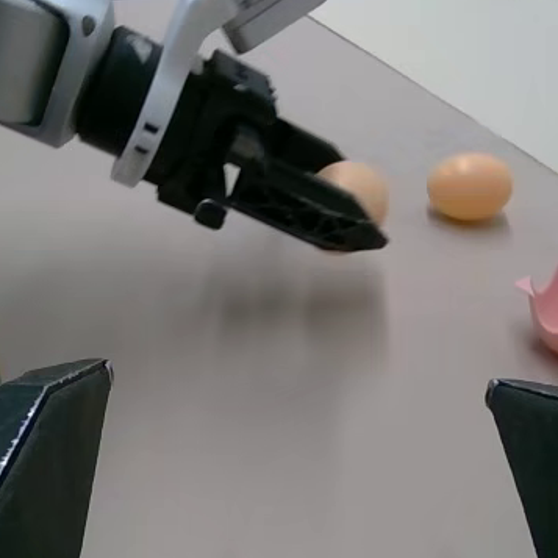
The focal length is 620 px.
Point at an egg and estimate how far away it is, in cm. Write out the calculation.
Location: (471, 186)
Opposite edges: (429, 187), (511, 187)
Apparent size = 511 - 429 = 82 px
Physical size ~ 4.8 cm
Depth = focal length * physical size / apparent size = 620 * 4.8 / 82 = 36.3 cm
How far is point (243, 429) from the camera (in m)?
0.251
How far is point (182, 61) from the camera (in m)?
0.233
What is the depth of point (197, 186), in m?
0.269
